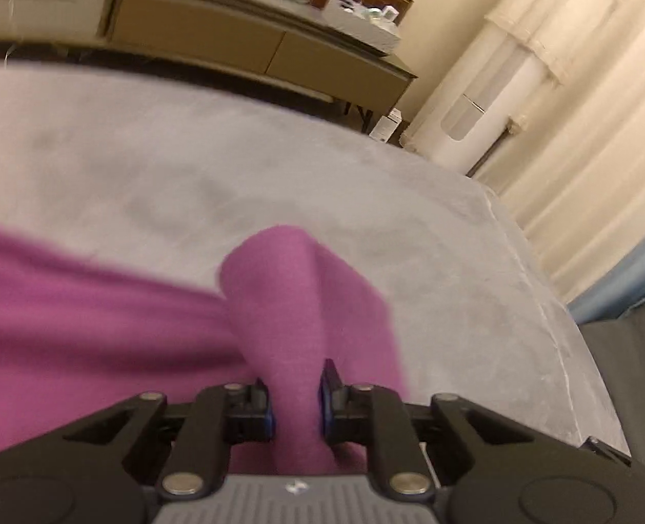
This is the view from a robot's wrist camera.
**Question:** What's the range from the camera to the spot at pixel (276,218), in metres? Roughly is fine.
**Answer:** About 0.32 m

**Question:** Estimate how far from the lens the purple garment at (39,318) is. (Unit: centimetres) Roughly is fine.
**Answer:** About 14 cm

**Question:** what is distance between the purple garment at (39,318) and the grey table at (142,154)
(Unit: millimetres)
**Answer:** About 184 mm

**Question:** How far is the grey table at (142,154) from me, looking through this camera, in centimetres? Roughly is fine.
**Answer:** About 29 cm

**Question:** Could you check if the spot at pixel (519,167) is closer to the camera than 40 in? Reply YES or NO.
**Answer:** NO

